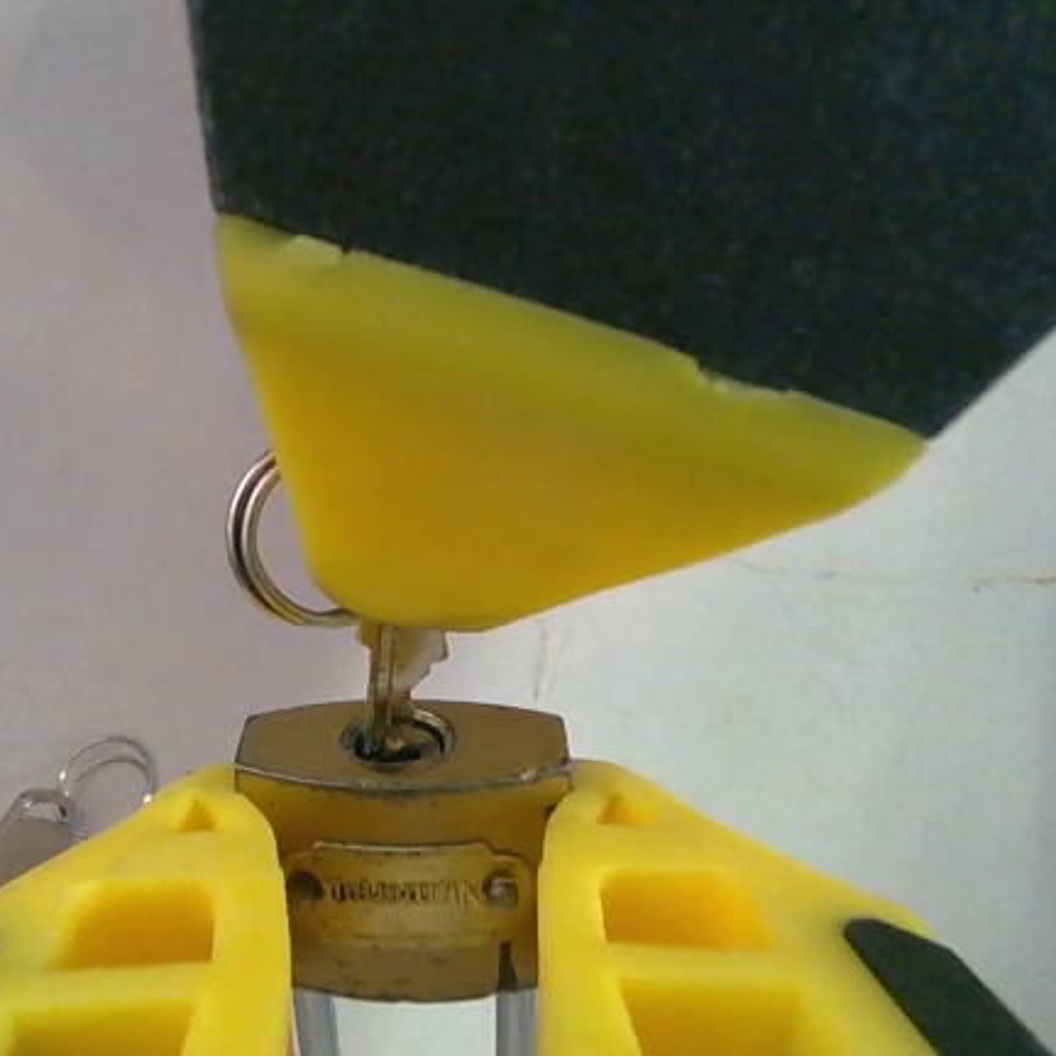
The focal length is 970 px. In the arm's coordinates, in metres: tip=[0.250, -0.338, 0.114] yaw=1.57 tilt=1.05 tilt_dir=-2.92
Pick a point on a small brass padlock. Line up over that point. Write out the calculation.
Small brass padlock: at (402, 891)
Spot straight below the gripper: (418, 825)
Gap right in the image ≈ 0.002 m
Gap up in the image ≈ -0.007 m
Image right, in the arm's axes = (cos(yaw), sin(yaw)) = (cos(1.57), sin(1.57)) = (0.001, 1.000)
Image up, in the arm's axes = (-sin(yaw), cos(yaw)) = (-1.000, 0.001)
Move = gap right * image right + gap up * image up = 0.002 * (0.001, 1.000) + (-0.007) * (-1.000, 0.001) = (0.007, 0.002) m
Target = tip + move = (0.250, -0.338) + (0.007, 0.002) = (0.257, -0.336) m
Distance to move = sqrt(0.007^2 + 0.002^2) = 0.007 m
Lined up before moving (within 0.02 m)? 0.007 < 0.02, so yes
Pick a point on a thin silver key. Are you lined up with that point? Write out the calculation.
Thin silver key: at (389, 680)
Spot straight below the gripper: (418, 825)
Gap right in the image ≈ 0.002 m
Gap up in the image ≈ 0.011 m
Image right, in the arm's axes = (cos(yaw), sin(yaw)) = (cos(1.57), sin(1.57)) = (0.001, 1.000)
Image up, in the arm's axes = (-sin(yaw), cos(yaw)) = (-1.000, 0.001)
Move = gap right * image right + gap up * image up = 0.002 * (0.001, 1.000) + 0.011 * (-1.000, 0.001) = (-0.011, 0.002) m
Target = tip + move = (0.250, -0.338) + (-0.011, 0.002) = (0.239, -0.336) m
Distance to move = sqrt((-0.011)^2 + 0.002^2) = 0.011 m
Lined up (within 0.02 m)? 0.011 < 0.02, so yes
